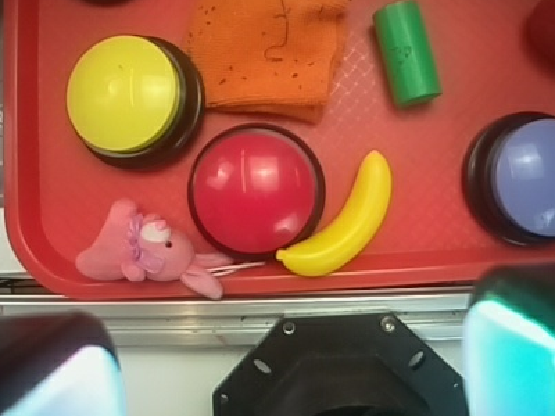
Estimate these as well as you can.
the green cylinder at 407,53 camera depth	273 mm
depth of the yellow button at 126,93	270 mm
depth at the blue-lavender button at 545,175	266 mm
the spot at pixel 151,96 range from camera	270 mm
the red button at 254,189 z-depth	276 mm
